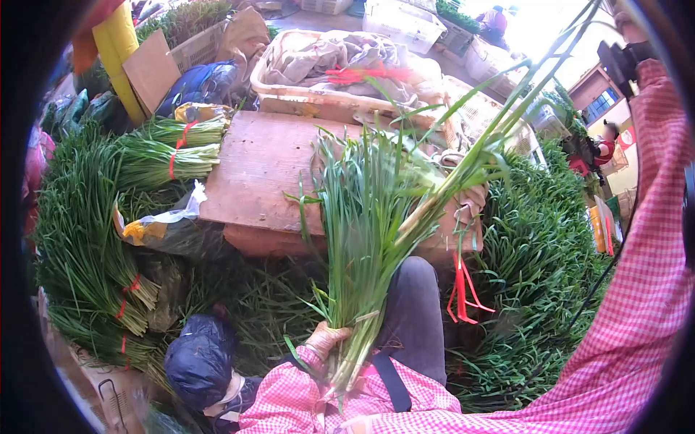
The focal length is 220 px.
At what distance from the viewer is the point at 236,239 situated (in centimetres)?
43.7

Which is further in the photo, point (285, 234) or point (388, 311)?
point (285, 234)

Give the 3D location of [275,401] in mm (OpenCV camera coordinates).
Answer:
(-136, 289, 240)

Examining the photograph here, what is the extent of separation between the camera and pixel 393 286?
1.390 ft

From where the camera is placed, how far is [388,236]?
0.40 m

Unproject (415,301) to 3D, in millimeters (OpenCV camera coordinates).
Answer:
(101, 160, 395)

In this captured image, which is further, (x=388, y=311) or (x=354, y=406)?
(x=388, y=311)

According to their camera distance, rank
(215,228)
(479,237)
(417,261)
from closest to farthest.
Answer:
1. (417,261)
2. (215,228)
3. (479,237)

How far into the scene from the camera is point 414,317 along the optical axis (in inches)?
15.07

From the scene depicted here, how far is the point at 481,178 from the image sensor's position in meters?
0.26

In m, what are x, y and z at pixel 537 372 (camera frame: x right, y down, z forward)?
(0.481, 0.426, 0.347)

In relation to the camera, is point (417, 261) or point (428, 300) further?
point (417, 261)

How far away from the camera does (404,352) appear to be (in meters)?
0.36

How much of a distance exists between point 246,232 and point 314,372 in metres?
0.32

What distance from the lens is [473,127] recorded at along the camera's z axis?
107.8 cm

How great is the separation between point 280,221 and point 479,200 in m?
0.55

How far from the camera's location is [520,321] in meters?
0.48

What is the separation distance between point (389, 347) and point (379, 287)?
0.12 metres

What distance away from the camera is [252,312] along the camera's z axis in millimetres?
497

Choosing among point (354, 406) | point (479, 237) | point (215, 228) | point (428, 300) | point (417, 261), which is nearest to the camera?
point (354, 406)

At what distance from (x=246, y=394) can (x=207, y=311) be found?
40.1 cm

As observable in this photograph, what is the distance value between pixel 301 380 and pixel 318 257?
26.4cm

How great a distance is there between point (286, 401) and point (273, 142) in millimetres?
557
